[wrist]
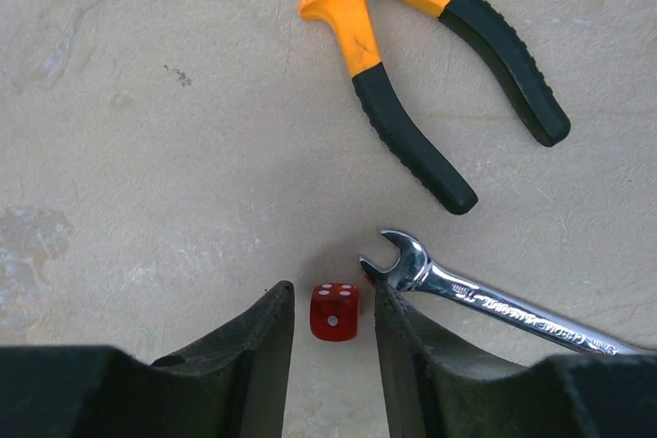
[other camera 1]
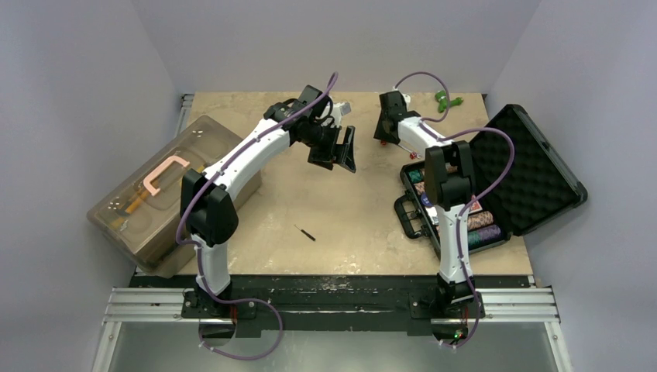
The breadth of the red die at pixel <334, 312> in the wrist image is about two centimetres.
